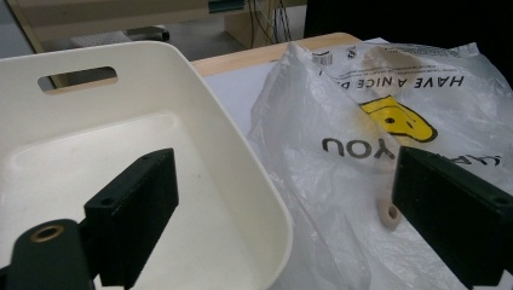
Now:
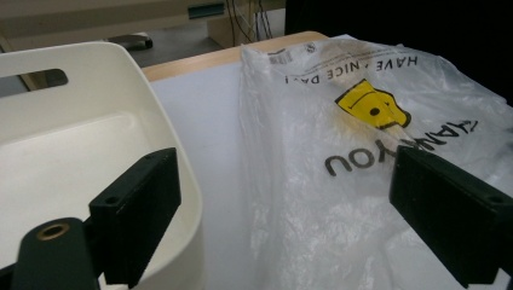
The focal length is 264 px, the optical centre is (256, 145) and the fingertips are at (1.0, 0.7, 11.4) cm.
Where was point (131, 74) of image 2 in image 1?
[182, 74]
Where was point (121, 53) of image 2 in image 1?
[174, 53]
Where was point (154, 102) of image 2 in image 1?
[214, 103]
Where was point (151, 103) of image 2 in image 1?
[209, 104]
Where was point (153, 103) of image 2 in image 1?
[211, 104]
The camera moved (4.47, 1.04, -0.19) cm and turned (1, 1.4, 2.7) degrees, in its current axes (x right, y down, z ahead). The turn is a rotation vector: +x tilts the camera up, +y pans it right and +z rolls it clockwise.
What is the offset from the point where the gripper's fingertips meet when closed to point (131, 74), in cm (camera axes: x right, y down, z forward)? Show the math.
Same point in image 1: (182, 74)
Lens distortion: small
Without the rotation = (182, 74) rotated by (-1, -1.4, -2.7) degrees = (172, 82)
Disparity in x = 172 - 131 = 41 px
Pixels from centre = 172 - 256 = -84 px
Depth = (focal length * move right - pixels from centre * move ahead) / disparity = (264 * 4.47 - (-84) * (-0.19)) / 41 = (1180.08 - 15.96) / 41 = 1164.12 / 41 = 28.4 cm
Right of the camera: about -13.6 cm
Down from the camera: about -7.7 cm
Offset = (right, down, depth) - fingertips = (-13.6, -7.7, 28.4) - (1.0, 0.7, 11.4) = (-14.6, -8.4, 17.0) cm
Would closing now pinch that exact spot? no
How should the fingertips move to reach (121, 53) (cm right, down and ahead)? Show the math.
Same point in image 1: (174, 53)
Lens distortion: small
Without the rotation = (174, 53) rotated by (-1, -1.4, -2.7) degrees = (163, 62)
Disparity in x = 163 - 121 = 42 px
Pixels from centre = 163 - 256 = -93 px
Depth = (focal length * move right - pixels from centre * move ahead) / disparity = (264 * 4.47 - (-93) * (-0.19)) / 42 = (1180.08 - 17.67) / 42 = 1162.41 / 42 = 27.7 cm
Right of the camera: about -14.4 cm
Down from the camera: about -9.7 cm
Offset = (right, down, depth) - fingertips = (-14.4, -9.7, 27.7) - (1.0, 0.7, 11.4) = (-15.4, -10.4, 16.3) cm
Would closing now pinch that exact spot? no
